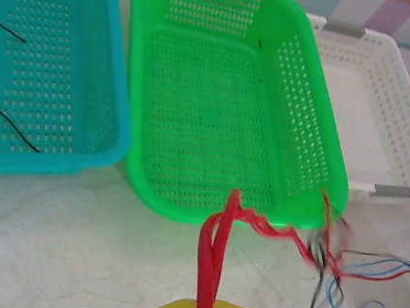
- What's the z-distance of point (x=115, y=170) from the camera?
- 455 millimetres
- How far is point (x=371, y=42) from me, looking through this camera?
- 663 millimetres
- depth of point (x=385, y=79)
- 665 millimetres
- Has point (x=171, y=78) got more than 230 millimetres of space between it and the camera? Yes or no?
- yes
